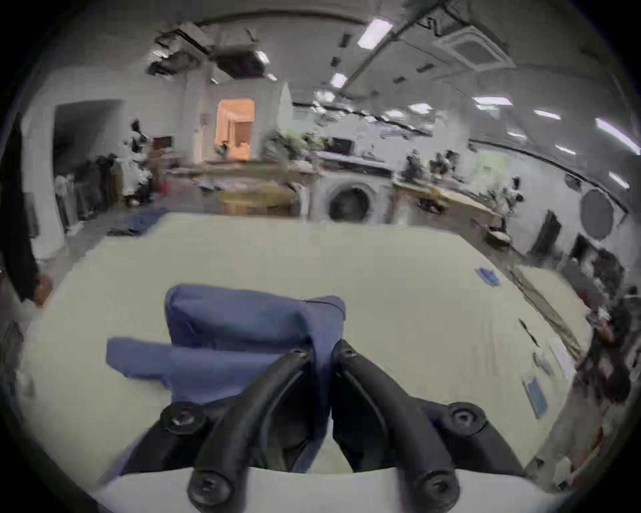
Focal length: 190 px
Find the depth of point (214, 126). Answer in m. about 4.43 meters
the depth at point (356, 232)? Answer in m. about 0.85 meters
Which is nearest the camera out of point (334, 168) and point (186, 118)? point (334, 168)
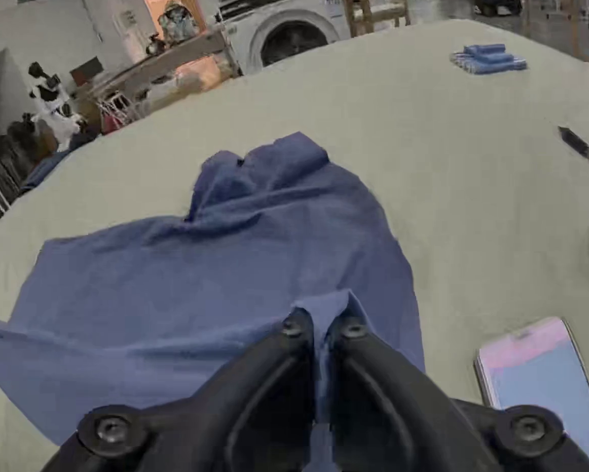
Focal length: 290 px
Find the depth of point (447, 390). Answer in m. about 0.16 meters
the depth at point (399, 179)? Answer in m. about 0.30 meters
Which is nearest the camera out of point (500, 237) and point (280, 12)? point (500, 237)
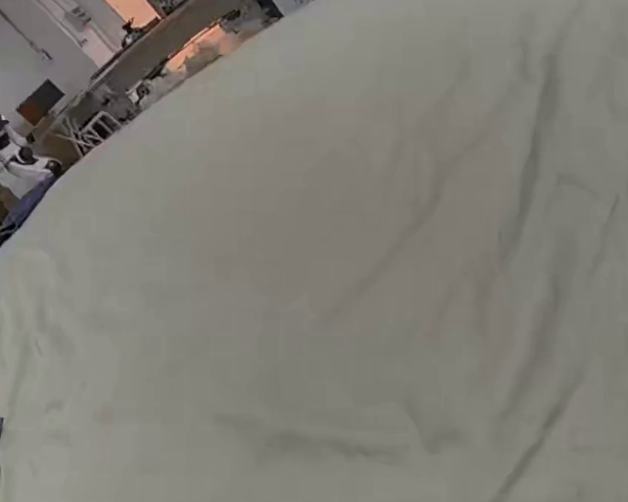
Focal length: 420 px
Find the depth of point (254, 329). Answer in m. about 0.24 meters
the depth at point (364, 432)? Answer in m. about 0.16 meters
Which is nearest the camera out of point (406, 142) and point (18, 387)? point (406, 142)
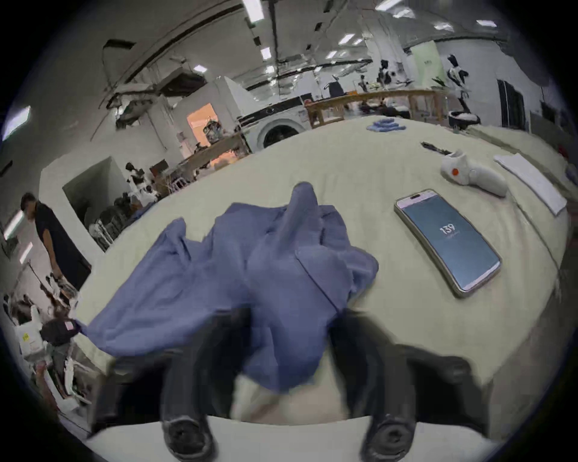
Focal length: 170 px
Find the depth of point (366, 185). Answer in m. about 0.27 meters
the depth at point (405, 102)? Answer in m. about 2.78 meters
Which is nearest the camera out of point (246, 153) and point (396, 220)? point (396, 220)
